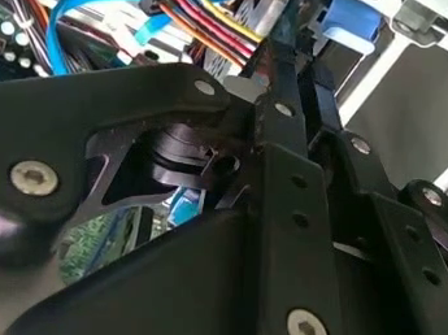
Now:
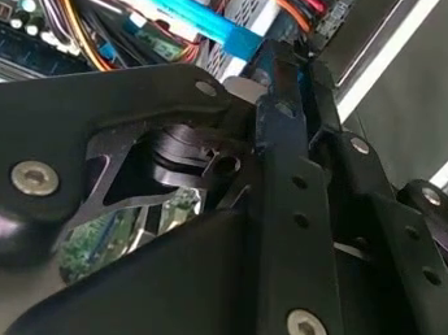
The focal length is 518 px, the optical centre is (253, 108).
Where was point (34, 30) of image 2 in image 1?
[27, 62]
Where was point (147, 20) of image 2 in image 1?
[133, 57]
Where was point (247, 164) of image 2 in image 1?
on the gripper
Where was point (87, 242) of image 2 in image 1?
[82, 260]
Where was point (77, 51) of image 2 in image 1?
hidden
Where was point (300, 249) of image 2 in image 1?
on the gripper
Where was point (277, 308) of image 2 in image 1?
on the gripper
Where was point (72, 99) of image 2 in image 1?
on the gripper
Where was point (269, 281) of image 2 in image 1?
on the gripper
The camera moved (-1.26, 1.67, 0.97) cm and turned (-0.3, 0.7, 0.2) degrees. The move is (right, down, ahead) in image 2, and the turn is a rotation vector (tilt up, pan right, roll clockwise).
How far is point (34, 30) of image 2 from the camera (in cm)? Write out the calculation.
In image 1: (27, 62)
Lens distortion: small
Corrected for the turn = (27, 62) rotated by (0.3, -0.7, -0.2) degrees = (19, 60)
Shift in y = 60 - 30 = 30 px
Pixels from centre = 60 - 108 = -48 px
Depth = (focal length * move down - pixels from centre * move ahead) / shift = (518 * 1.67 - (-48) * 0.97) / 30 = (865.06 - (-46.56)) / 30 = 911.62 / 30 = 30.4 cm
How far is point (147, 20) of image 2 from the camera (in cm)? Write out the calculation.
In image 1: (133, 57)
Lens distortion: small
Corrected for the turn = (133, 57) rotated by (0.3, -0.7, -0.2) degrees = (126, 55)
Shift in y = 55 - 20 = 35 px
Pixels from centre = 55 - 108 = -53 px
Depth = (focal length * move down - pixels from centre * move ahead) / shift = (518 * 1.67 - (-53) * 0.97) / 35 = (865.06 - (-51.41)) / 35 = 916.47 / 35 = 26.2 cm
